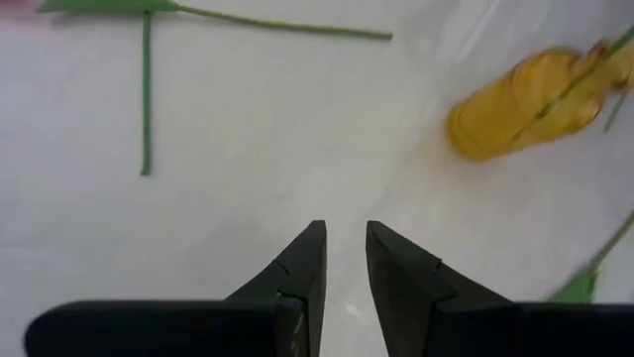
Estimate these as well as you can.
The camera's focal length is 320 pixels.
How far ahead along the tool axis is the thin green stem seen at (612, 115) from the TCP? Approximately 26.2 centimetres
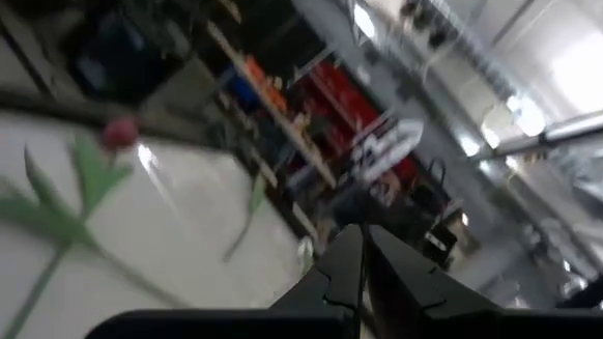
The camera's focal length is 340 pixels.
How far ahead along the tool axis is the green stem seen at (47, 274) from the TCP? Approximately 11.1 centimetres
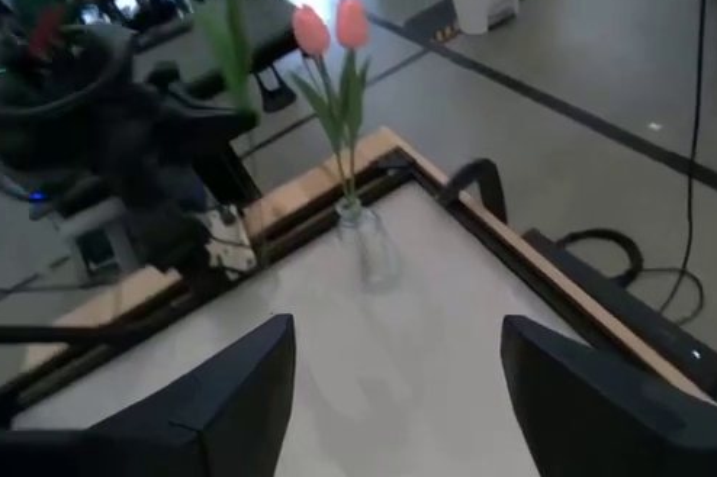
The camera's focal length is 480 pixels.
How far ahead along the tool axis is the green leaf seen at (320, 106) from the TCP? Approximately 41.5 centimetres
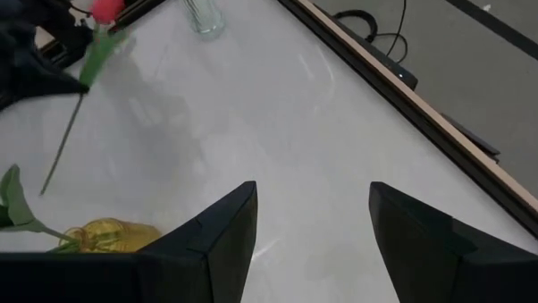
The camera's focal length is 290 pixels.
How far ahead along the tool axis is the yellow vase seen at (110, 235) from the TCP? Approximately 19.3 centimetres
